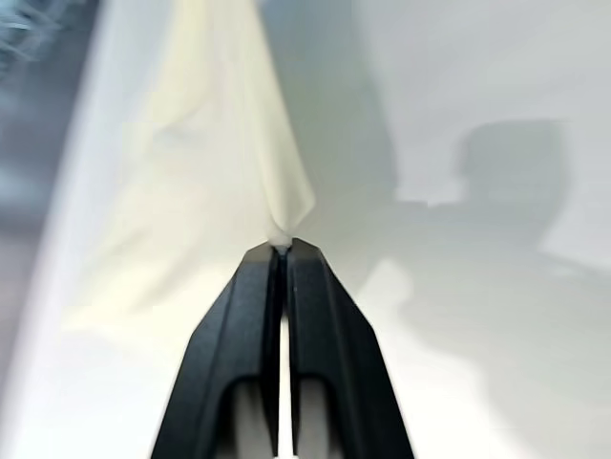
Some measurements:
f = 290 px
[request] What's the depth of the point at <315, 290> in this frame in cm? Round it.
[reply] roughly 7 cm
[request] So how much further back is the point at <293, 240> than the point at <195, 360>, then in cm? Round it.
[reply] roughly 3 cm
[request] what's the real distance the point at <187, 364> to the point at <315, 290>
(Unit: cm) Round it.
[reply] roughly 3 cm
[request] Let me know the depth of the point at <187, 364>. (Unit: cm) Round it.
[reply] roughly 6 cm
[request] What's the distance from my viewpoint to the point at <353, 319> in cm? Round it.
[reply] roughly 6 cm
